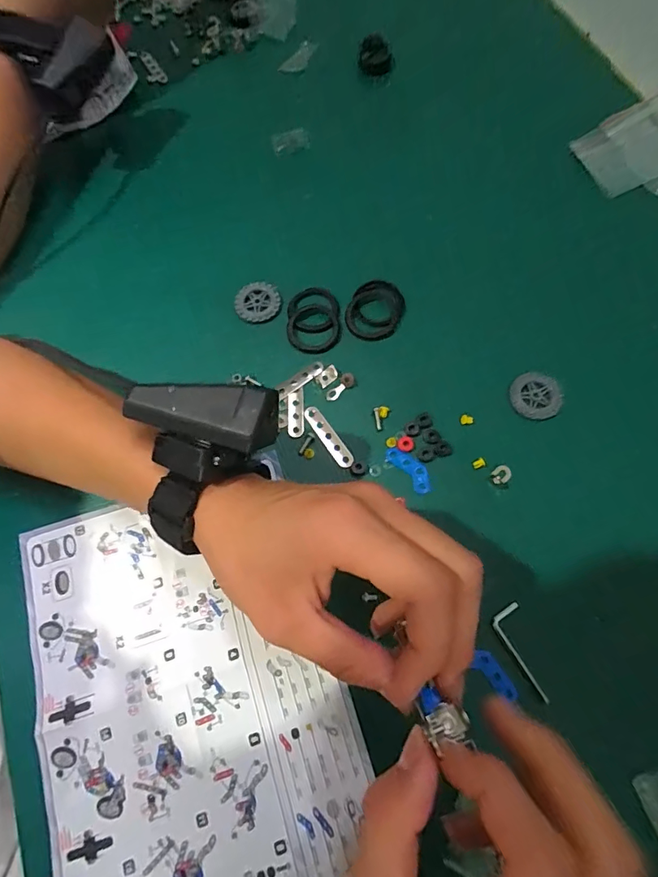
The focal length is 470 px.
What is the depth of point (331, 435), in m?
0.311
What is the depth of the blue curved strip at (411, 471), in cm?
30.3
